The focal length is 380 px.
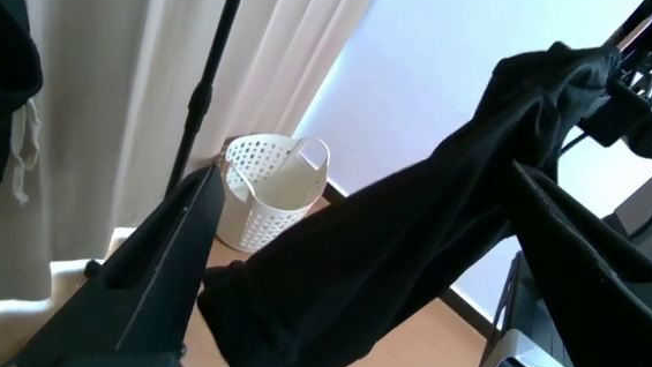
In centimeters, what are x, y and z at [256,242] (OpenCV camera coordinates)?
(-25.3, 22.0, 138.5)

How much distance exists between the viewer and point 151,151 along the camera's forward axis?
1.005 metres

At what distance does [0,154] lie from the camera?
337mm

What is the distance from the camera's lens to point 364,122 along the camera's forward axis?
63.20 inches

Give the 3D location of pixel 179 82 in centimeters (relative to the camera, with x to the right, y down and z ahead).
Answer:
(-33.8, -23.4, 88.0)

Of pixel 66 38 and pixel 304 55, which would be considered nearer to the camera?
pixel 66 38

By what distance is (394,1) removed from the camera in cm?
135.0

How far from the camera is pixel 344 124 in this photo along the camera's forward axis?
1.646 metres

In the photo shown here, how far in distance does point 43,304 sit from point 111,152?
52.2 cm

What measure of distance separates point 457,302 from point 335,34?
130.7cm

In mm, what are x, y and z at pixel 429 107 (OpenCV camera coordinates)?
(407, -295, 1450)

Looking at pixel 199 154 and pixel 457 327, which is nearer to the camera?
pixel 199 154

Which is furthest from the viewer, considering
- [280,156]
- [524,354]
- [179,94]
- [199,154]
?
[280,156]

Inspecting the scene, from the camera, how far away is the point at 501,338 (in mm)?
487

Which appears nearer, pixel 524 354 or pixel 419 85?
pixel 524 354

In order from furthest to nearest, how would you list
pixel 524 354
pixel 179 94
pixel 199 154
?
pixel 199 154, pixel 179 94, pixel 524 354

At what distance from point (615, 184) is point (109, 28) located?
146.1 centimetres

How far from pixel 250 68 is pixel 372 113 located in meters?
0.646

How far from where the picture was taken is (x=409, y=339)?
152.8 cm

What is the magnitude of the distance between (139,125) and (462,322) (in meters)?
1.591

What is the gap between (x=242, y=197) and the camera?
4.111ft

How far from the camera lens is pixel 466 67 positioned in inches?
52.39

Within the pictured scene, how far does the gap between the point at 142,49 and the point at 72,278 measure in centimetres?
77.0
